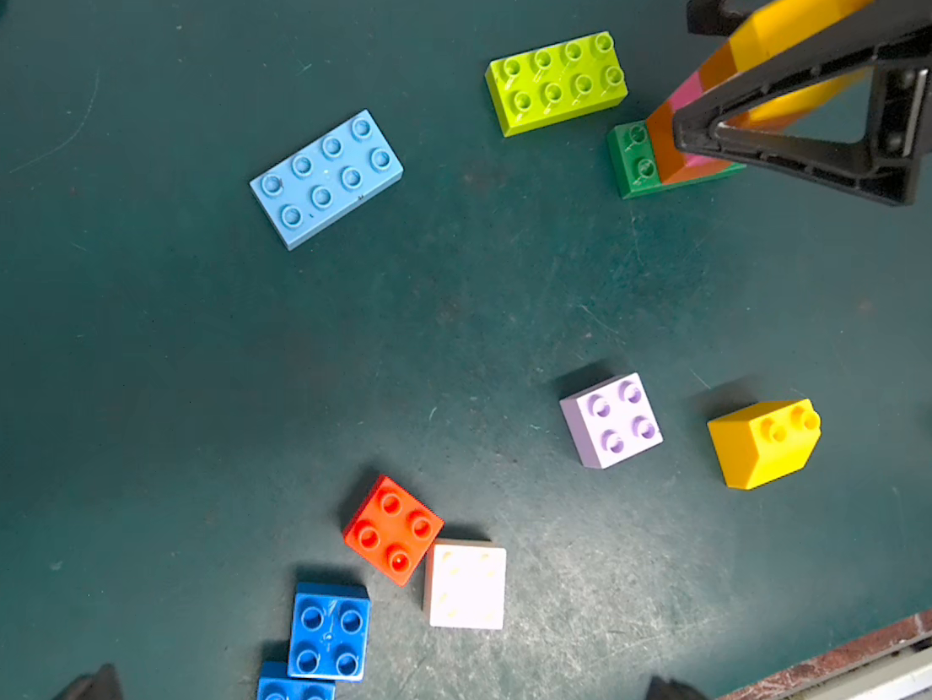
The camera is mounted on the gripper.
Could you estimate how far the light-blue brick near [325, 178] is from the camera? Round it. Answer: Along the camera's viewing axis, the light-blue brick near [325, 178] is 25 cm out.
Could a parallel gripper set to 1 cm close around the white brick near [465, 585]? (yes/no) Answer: no
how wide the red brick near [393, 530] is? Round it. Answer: For the red brick near [393, 530], the width is 3 cm.
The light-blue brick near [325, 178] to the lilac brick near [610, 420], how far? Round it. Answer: Between the light-blue brick near [325, 178] and the lilac brick near [610, 420], the distance is 16 cm.
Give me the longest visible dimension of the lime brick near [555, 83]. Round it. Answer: The overall length of the lime brick near [555, 83] works out to 6 cm.
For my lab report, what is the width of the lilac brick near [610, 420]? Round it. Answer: In reality, the lilac brick near [610, 420] is 4 cm wide.
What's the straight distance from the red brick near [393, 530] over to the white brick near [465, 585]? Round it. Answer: The 3D distance between the red brick near [393, 530] and the white brick near [465, 585] comes to 4 cm.
